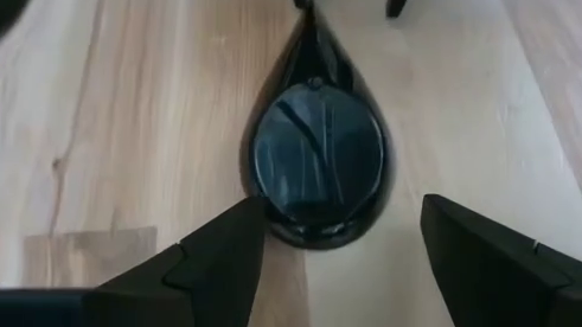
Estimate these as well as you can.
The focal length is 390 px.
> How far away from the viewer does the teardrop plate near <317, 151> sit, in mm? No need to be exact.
110
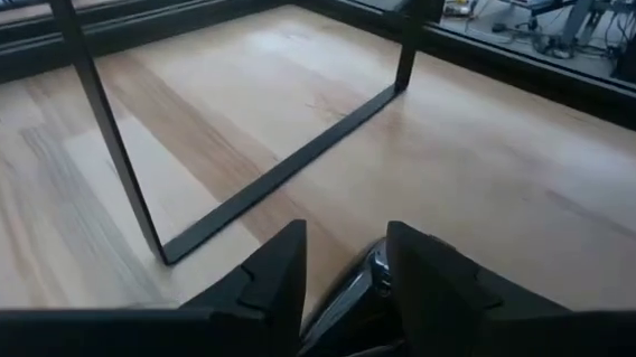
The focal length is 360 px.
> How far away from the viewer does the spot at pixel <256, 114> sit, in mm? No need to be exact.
255
